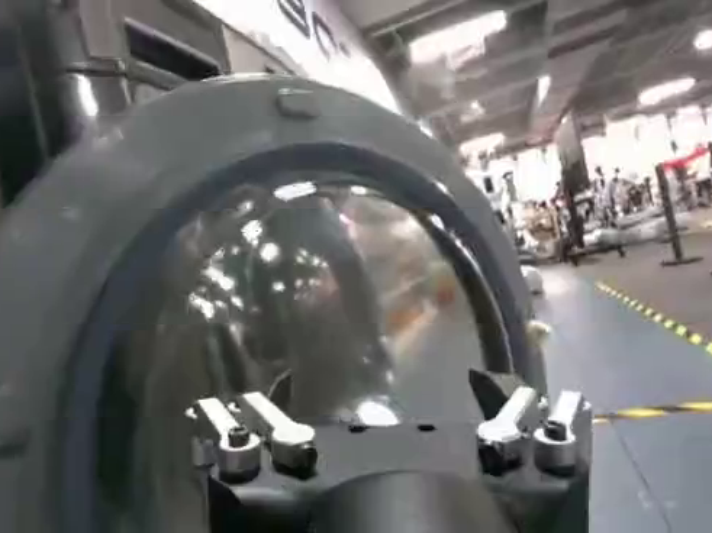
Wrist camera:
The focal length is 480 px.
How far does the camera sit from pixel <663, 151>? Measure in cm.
716.5 cm
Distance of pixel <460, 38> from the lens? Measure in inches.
269.1 in
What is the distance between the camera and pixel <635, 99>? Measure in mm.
7281 mm
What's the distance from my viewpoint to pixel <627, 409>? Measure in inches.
65.2 in
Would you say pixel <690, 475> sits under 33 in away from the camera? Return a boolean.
False
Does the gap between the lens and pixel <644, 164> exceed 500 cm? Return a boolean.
True
